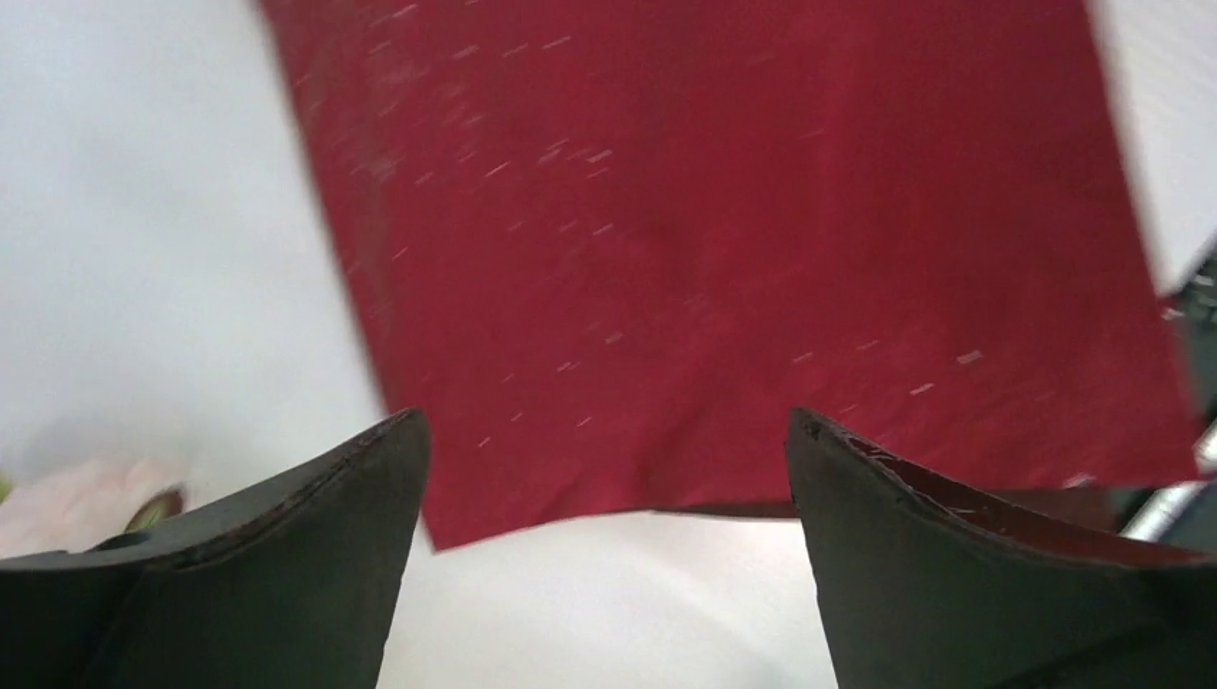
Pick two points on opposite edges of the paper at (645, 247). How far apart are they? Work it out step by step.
True size ≈ 34.1 cm
Edge pixels: (345, 275), (1131, 203)
Size in pixels = √((1131 − 345)² + (275 − 203)²) = 789 px
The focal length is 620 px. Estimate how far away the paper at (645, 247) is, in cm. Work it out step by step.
Distance = focal length × true size ÷ size in pixels = 620 × 34.1 ÷ 789 = 26.8 cm
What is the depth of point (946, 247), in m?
0.264
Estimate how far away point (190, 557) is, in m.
0.065
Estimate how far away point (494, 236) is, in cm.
27.1
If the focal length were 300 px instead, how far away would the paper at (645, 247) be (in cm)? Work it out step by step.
Distance = focal length × true size ÷ size in pixels = 300 × 34.1 ÷ 789 = 13.0 cm
